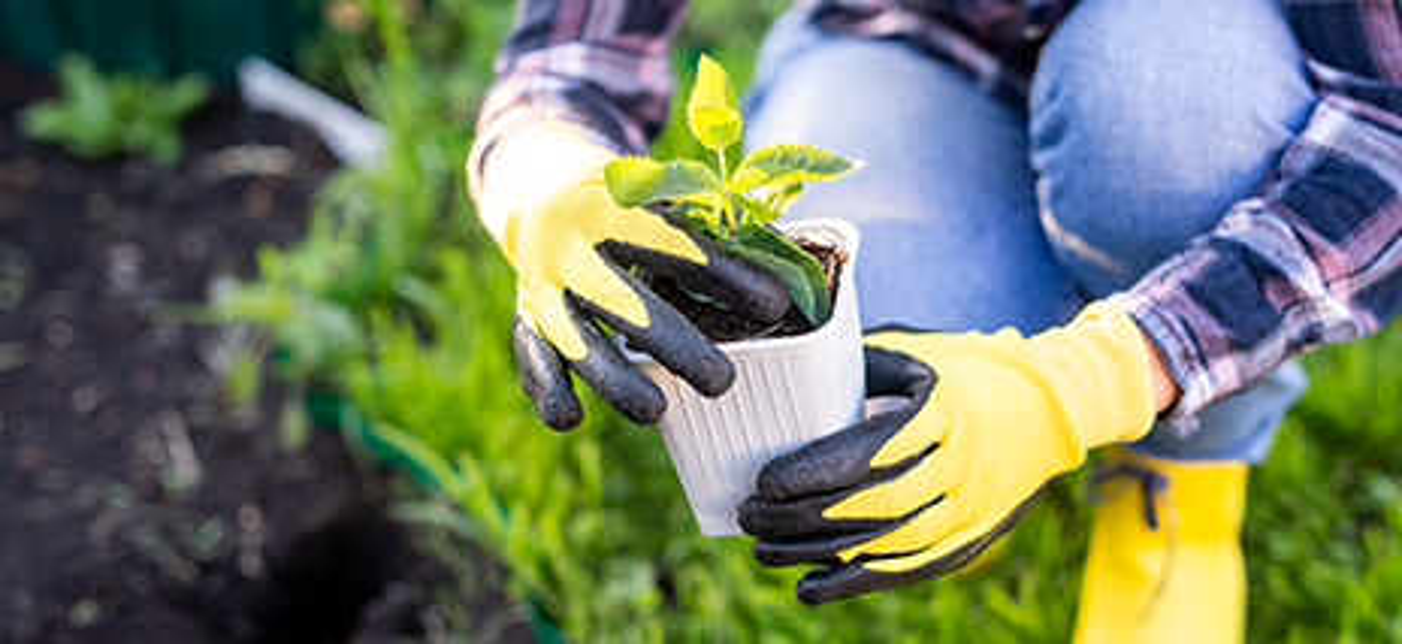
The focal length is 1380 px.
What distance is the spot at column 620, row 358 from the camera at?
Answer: 57.5 centimetres
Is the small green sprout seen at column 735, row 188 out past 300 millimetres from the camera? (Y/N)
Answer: Y
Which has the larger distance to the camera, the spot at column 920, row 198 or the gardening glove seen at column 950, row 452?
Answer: the spot at column 920, row 198
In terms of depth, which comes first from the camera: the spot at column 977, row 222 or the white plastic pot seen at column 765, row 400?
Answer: the white plastic pot seen at column 765, row 400
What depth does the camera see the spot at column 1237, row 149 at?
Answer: 66.9 centimetres
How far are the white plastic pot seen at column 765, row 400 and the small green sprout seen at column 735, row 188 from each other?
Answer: 9.4 centimetres
